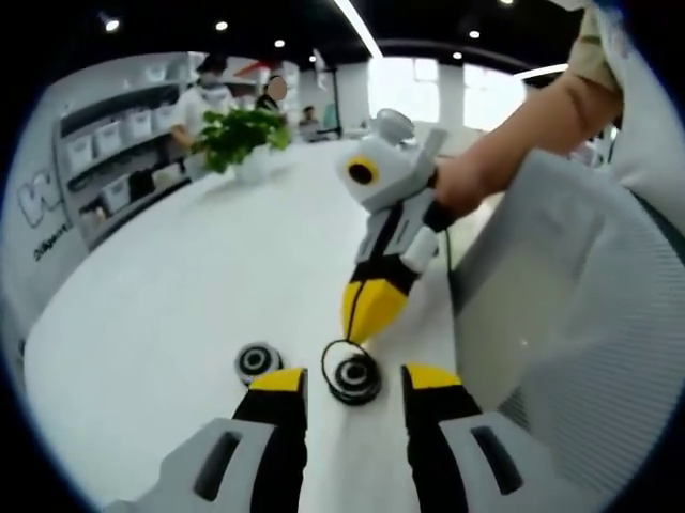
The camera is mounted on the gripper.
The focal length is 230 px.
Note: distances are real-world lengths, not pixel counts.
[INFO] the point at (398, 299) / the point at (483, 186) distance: 165 millimetres.
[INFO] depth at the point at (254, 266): 311 millimetres.
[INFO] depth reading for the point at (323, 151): 1153 millimetres.
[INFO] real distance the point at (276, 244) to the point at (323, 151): 991 millimetres.
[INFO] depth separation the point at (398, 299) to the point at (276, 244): 204 millimetres.
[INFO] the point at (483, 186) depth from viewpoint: 208 millimetres.
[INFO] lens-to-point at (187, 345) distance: 198 millimetres.
